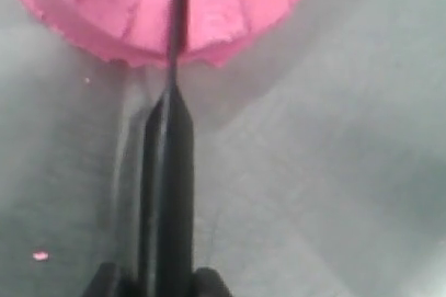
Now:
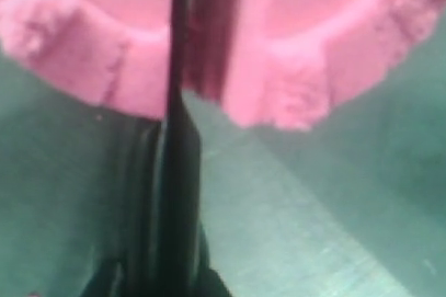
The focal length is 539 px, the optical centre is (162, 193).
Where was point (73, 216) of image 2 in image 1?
[71, 173]
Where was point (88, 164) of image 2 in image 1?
[80, 126]
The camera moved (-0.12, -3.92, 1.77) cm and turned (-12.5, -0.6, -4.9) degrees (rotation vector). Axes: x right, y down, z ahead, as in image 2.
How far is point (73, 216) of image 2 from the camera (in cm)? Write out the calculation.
Match in image 1: (71, 173)
Lens distortion: small
Without the rotation = (71, 173) rotated by (12.5, 0.6, 4.9) degrees = (81, 45)
Shift in y = 45 - 216 = -171 px
Pixels from centre = 45 - 193 = -148 px
Depth = (focal length * move down - pixels from centre * move ahead) / shift = (539 * (-3.92) - (-148) * 1.77) / (-171) = (-2112.88 - (-261.96)) / (-171) = -1850.92 / (-171) = 10.8 cm
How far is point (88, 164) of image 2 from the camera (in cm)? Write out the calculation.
Match in image 1: (80, 126)
Lens distortion: small
Without the rotation = (80, 126) rotated by (12.5, 0.6, 4.9) degrees = (93, -6)
Shift in y = -6 - 164 = -170 px
Pixels from centre = -6 - 193 = -199 px
Depth = (focal length * move down - pixels from centre * move ahead) / shift = (539 * (-3.92) - (-199) * 1.77) / (-170) = (-2112.88 - (-352.23)) / (-170) = -1760.65 / (-170) = 10.4 cm
